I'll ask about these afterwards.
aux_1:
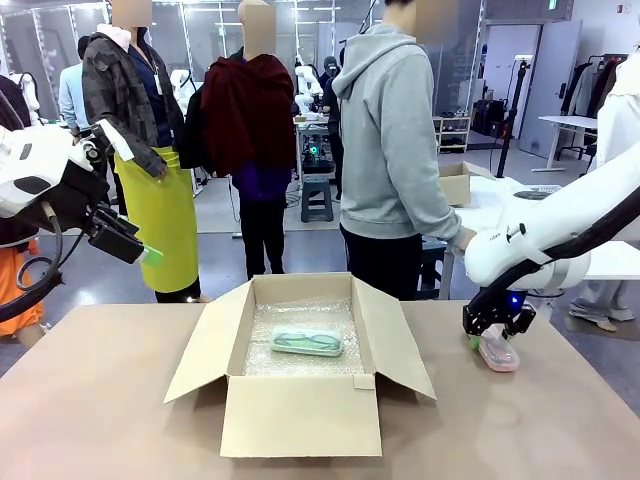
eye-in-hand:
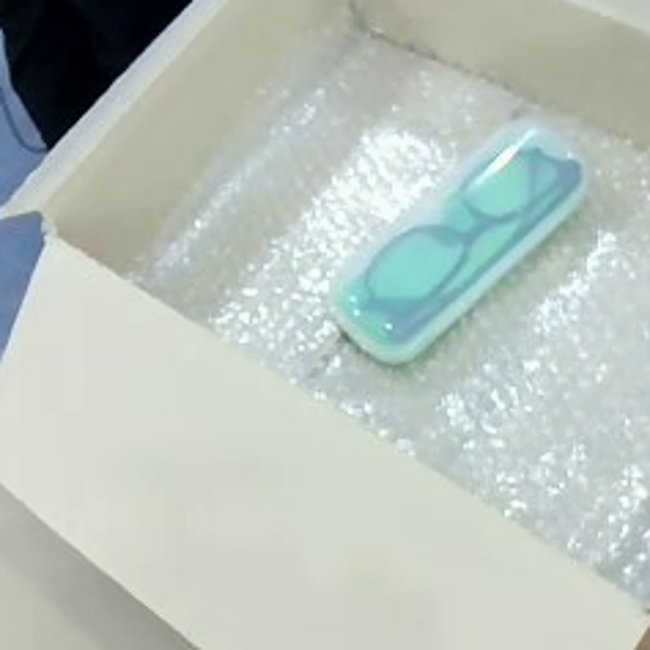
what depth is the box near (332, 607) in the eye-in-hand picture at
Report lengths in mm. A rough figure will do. 414 millimetres
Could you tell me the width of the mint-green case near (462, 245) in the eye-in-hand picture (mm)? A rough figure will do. 57 millimetres
